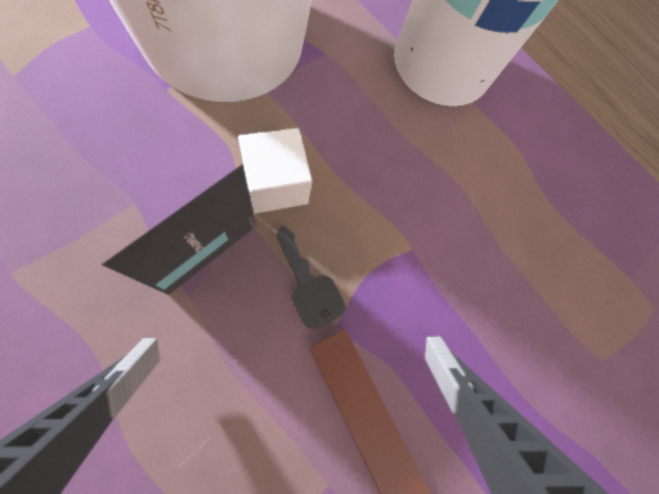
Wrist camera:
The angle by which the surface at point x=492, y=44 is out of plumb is 0 deg.
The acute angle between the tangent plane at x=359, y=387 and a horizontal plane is 0 deg.
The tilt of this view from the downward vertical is 17 deg.
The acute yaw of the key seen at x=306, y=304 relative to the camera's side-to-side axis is 63 deg.
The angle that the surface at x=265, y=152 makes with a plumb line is 90 deg.
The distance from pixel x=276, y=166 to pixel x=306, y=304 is 5.6 cm.
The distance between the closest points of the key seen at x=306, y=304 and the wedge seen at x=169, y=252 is 1.0 cm.
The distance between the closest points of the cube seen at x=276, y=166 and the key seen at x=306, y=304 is 0.9 cm.
